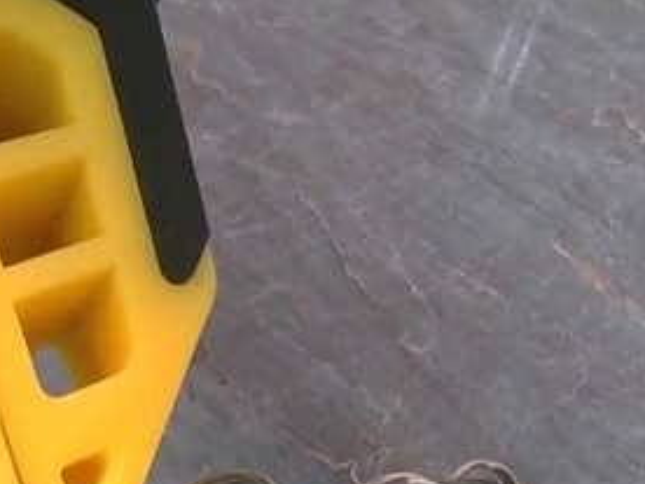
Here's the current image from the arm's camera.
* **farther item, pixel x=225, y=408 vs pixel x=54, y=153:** Pixel x=225, y=408.
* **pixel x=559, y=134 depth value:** 50.8 centimeters.
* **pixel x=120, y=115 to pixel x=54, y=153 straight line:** 0.8 centimeters.
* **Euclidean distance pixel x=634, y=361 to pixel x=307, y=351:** 13.5 centimeters.
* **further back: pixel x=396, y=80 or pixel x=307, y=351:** Pixel x=396, y=80.
